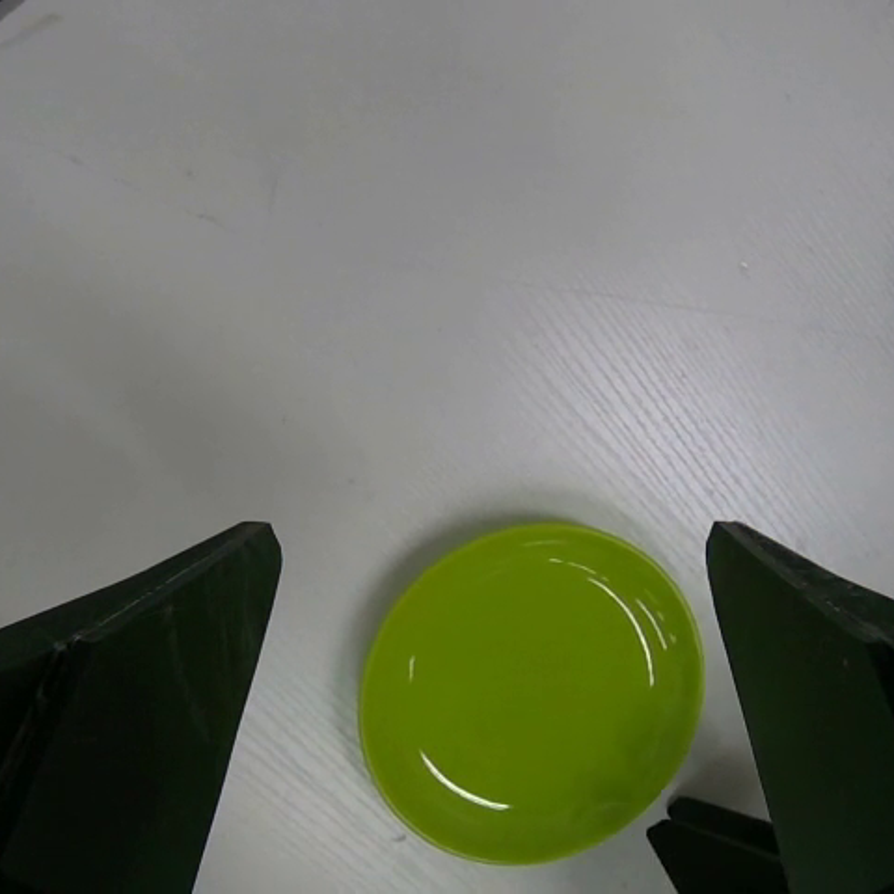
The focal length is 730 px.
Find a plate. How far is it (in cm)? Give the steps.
Pixel: (531, 690)
Edge pixels: (412, 827), (651, 558)
Apparent size = sqrt((651 - 412)**2 + (827 - 558)**2) = 360 px
Physical size ~ 15.1 cm
Distance = focal length * physical size / apparent size = 730 * 15.1 / 360 = 30.6 cm
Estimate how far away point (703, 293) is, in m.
0.318
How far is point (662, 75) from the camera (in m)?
0.302
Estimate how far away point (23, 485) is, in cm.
26.4
